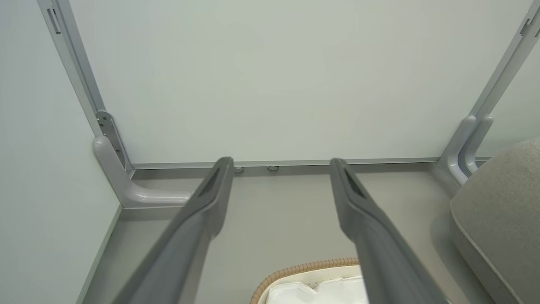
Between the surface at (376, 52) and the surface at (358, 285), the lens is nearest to the surface at (358, 285).
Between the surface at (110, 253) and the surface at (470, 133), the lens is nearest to the surface at (110, 253).
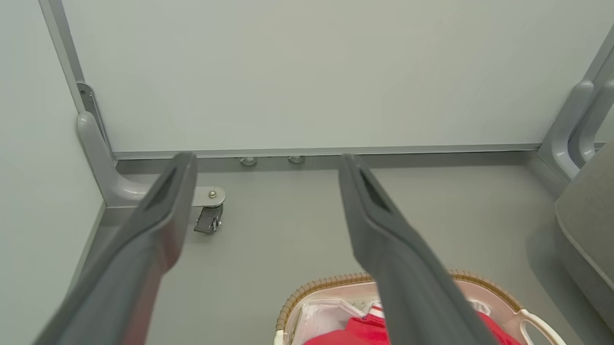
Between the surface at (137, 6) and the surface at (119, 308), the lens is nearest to the surface at (119, 308).
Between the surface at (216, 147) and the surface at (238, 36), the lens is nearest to the surface at (238, 36).
